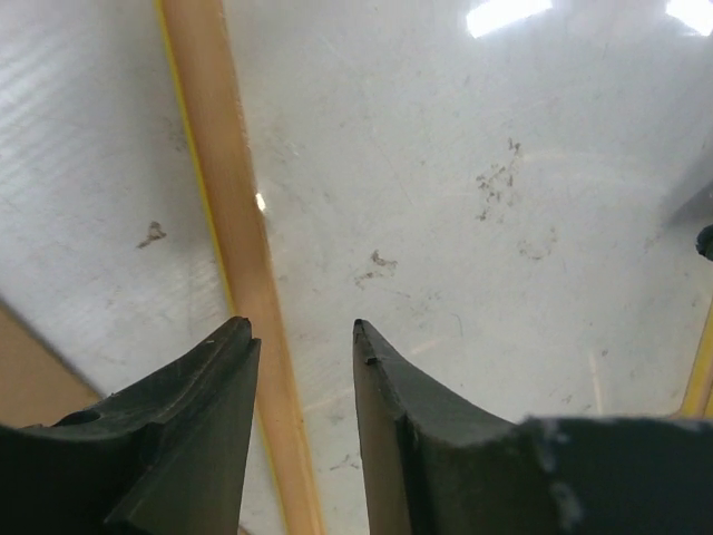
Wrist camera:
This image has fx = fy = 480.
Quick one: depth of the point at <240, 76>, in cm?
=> 16.1 centimeters
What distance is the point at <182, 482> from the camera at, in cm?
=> 7.4 centimeters
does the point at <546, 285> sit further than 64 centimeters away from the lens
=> no
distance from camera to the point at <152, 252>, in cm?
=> 17.0 centimeters
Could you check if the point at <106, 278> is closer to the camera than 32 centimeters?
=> yes
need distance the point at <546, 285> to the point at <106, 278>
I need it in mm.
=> 218 millimeters
